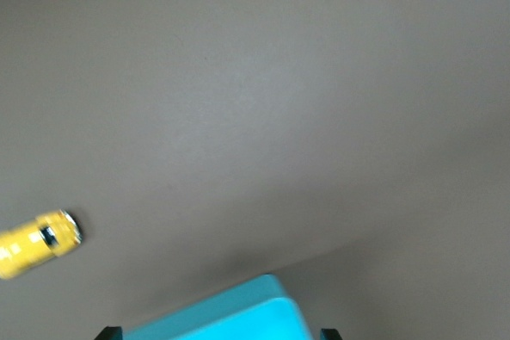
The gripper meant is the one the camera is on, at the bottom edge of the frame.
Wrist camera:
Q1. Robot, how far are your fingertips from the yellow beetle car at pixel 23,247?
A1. approximately 30.9 cm

